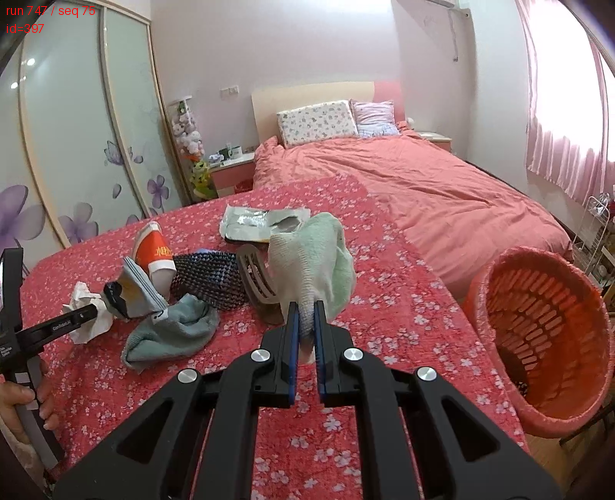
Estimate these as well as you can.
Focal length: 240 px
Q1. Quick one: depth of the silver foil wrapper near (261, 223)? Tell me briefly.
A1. Estimated at 314 mm.

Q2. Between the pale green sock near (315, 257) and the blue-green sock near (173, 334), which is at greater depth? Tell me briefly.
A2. The blue-green sock.

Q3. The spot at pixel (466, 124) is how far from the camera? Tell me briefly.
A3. About 2112 mm.

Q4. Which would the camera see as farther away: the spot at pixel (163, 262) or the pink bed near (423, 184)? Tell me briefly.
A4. The pink bed near (423, 184) is more distant.

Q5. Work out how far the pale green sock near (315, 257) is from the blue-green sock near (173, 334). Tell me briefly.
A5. About 152 mm.

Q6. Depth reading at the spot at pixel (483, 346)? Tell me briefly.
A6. The spot at pixel (483, 346) sits about 149 mm away.

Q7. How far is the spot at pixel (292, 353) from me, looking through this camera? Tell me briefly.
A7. I'd estimate 79 mm.

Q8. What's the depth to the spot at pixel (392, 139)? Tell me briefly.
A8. The spot at pixel (392, 139) sits about 1686 mm away.

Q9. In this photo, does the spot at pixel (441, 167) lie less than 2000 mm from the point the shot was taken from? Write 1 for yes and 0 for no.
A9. 1

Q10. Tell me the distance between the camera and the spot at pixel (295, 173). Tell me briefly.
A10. The depth is 1256 mm.

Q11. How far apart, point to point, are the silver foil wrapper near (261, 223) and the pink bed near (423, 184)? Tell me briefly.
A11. Close to 944 mm.

